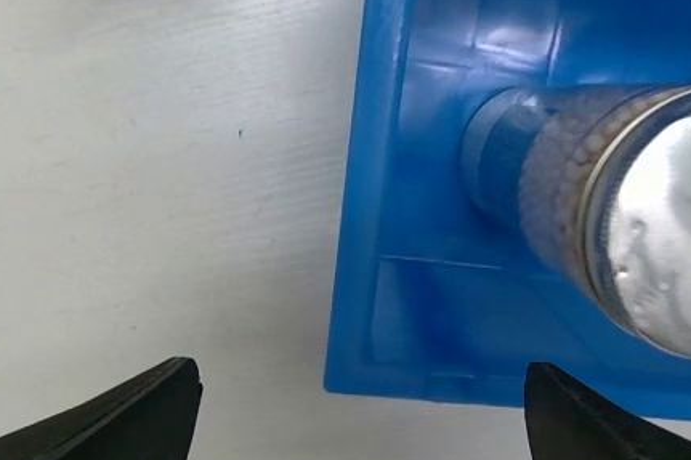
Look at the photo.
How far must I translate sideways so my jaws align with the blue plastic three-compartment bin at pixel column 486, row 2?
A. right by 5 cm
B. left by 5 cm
A
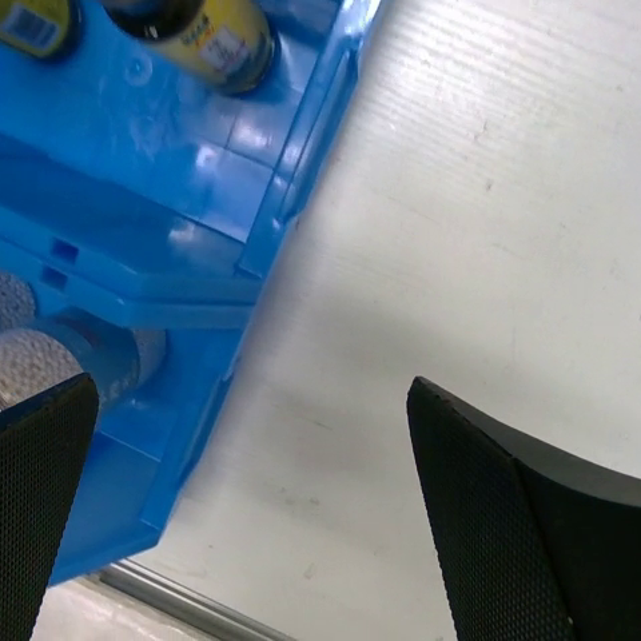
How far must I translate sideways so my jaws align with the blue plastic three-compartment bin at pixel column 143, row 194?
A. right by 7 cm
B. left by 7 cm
B
